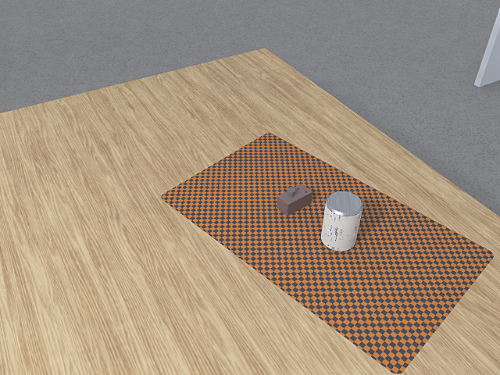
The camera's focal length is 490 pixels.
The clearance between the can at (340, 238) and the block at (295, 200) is 8.4 cm.
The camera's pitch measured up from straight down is 50 deg.
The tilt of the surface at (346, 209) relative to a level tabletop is 2 deg.
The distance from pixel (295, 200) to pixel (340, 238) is 14.8 cm.
